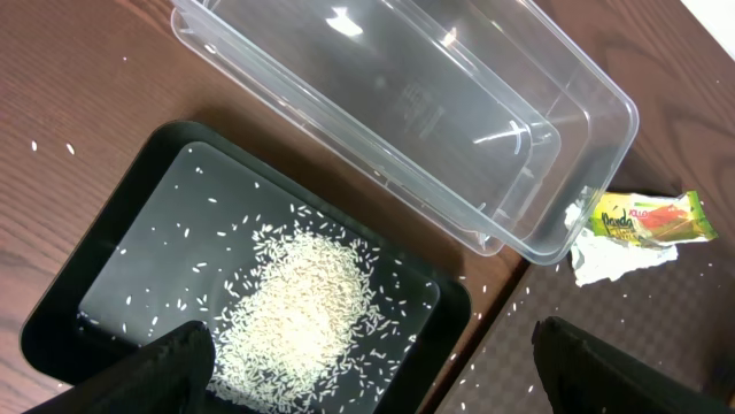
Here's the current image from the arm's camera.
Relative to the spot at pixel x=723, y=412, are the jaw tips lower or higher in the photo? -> higher
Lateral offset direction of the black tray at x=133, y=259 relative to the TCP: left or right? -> left
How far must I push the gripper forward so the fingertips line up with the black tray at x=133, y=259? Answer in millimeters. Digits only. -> 156
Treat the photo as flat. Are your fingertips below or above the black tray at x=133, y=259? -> below
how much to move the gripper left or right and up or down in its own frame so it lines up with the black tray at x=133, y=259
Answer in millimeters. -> left by 173 / down by 82
